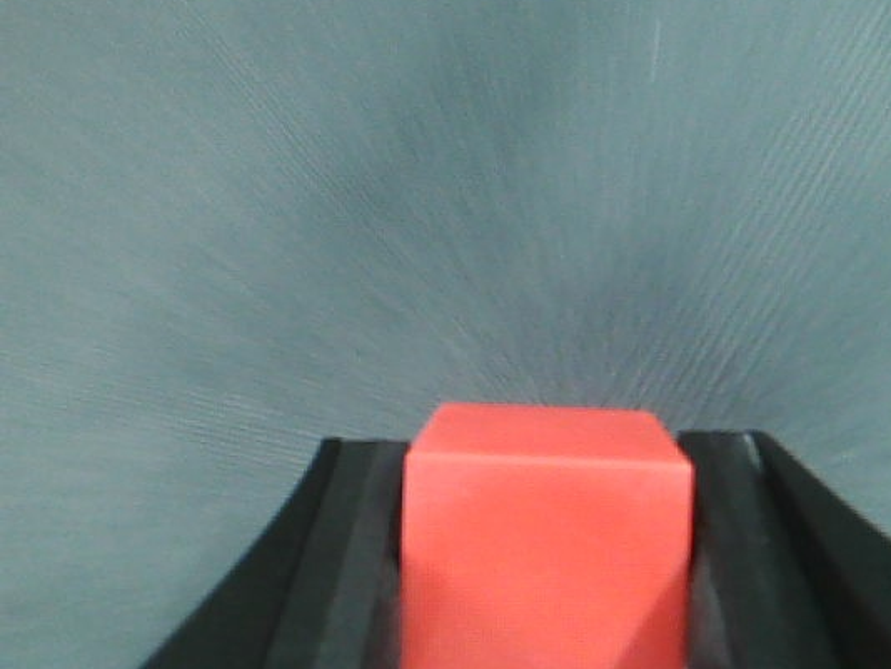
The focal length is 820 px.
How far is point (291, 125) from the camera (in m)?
0.18
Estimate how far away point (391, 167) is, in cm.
18.1
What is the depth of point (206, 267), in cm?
17.8
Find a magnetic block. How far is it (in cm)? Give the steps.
Pixel: (546, 528)
Edges: (403, 548), (688, 556)
Size in pixels = √((688 − 403)² + (556 − 548)²) = 285 px
Actual size ≈ 3.3 cm
Distance = focal length × actual size / size in pixels = 820 × 3.3 / 285 = 9.5 cm
